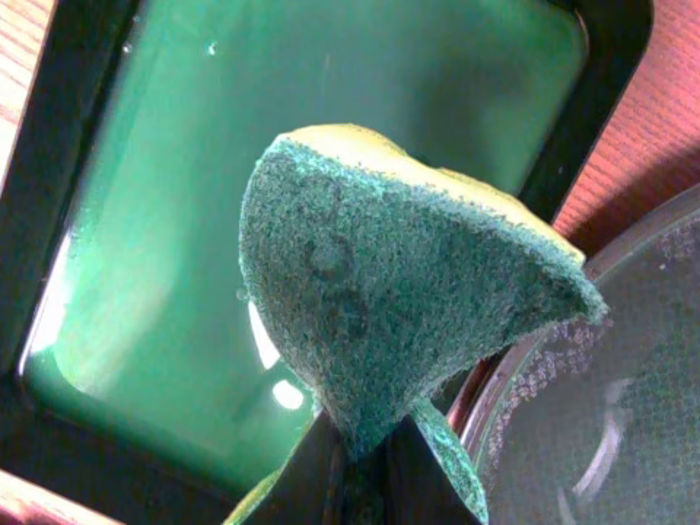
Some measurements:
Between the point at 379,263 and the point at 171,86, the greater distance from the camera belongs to the point at 171,86.
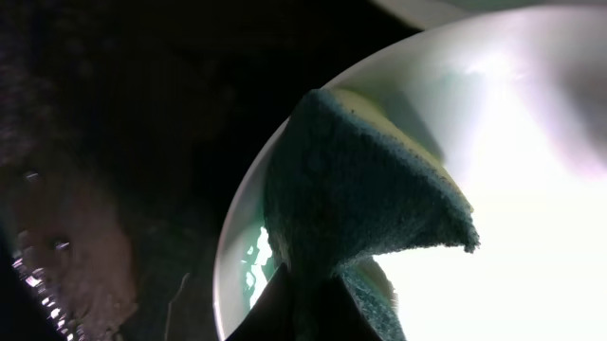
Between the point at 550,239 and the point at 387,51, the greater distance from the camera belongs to the point at 550,239.
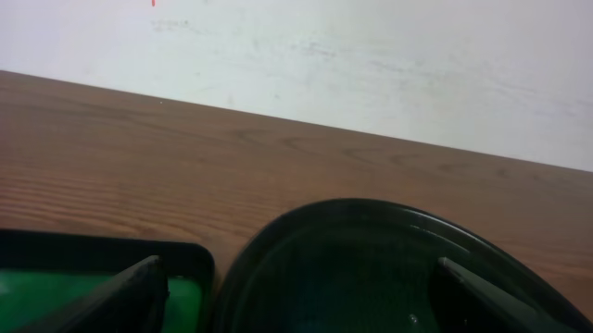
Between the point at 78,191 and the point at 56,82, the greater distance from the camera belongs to the point at 56,82.
